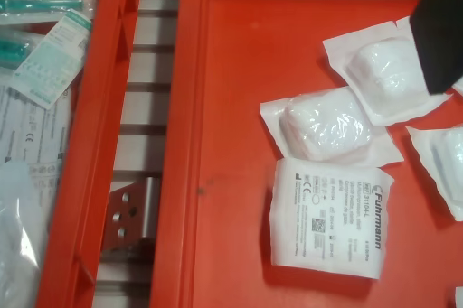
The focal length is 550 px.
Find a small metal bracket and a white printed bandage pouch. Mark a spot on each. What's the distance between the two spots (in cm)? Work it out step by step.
Small metal bracket: at (134, 204), depth ≈ 36.1 cm
White printed bandage pouch: at (328, 219), depth ≈ 35.3 cm
Gap in the image plane ≈ 12.5 cm
Depth gap = 36.1 − 35.3 = 0.8 cm
Distance = √(gap in the image plane² + depth gap²) = √(12.5² + 0.8²) = 12.5 cm
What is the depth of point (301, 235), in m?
0.35
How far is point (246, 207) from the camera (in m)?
0.39
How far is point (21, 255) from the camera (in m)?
0.35
